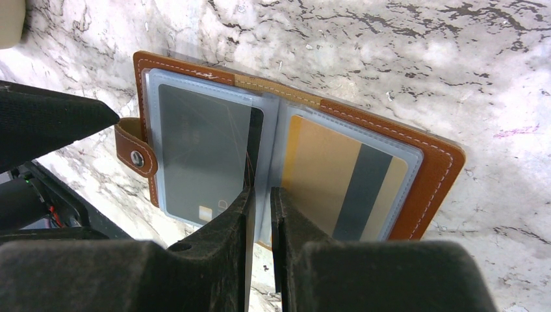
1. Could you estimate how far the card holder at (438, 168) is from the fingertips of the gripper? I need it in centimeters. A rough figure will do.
I estimate 8 cm.
